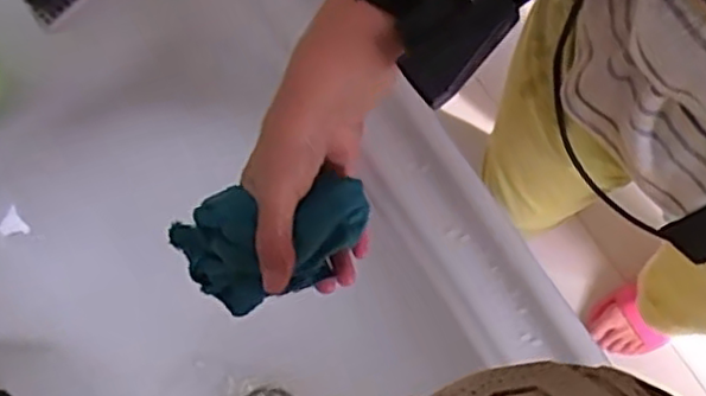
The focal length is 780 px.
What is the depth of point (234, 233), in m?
0.458
